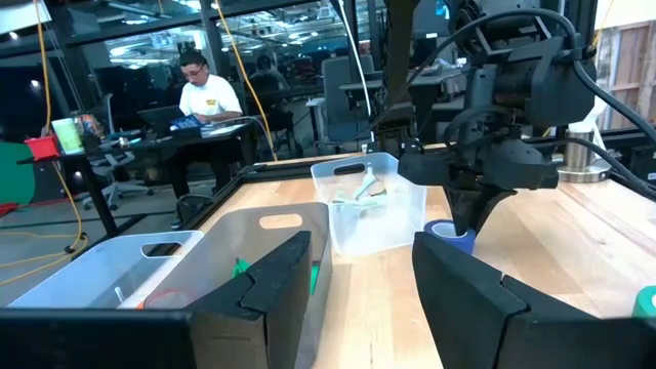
Q1. How much does the wrist need to advance for the fingertips to be even with the blue tape roll located at [441, 229] (mm)? Return JSON.
A1. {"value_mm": 294}

Q2. Can you see if the blue tape roll located at [441, 229] is left of the fingertips? Return JSON.
A2. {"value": false}

